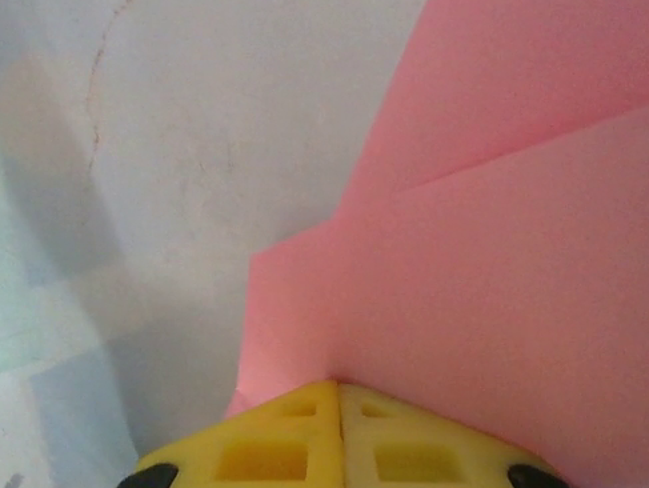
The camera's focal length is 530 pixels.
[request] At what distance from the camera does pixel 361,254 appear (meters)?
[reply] 0.079 meters
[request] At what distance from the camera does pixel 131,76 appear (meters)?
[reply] 0.110 meters
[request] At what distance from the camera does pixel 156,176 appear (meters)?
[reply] 0.114 meters
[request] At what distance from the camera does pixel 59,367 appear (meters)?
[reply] 0.205 meters
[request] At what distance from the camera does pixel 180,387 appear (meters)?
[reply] 0.137 meters
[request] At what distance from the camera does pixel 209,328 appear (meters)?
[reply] 0.118 meters
